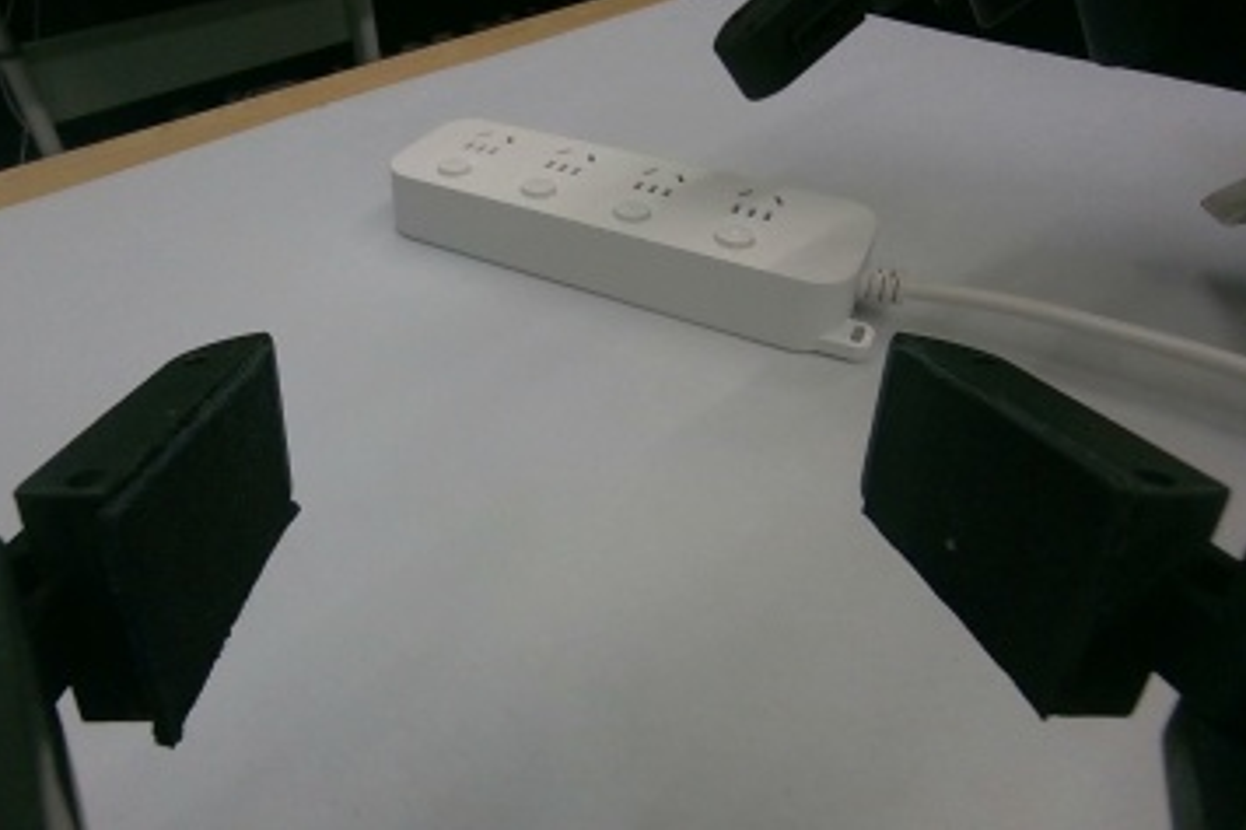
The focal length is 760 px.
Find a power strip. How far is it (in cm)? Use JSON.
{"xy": [722, 250], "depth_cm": 28.6}
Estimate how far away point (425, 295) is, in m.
0.324
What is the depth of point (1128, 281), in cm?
31.8
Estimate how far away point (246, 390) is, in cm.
8.9
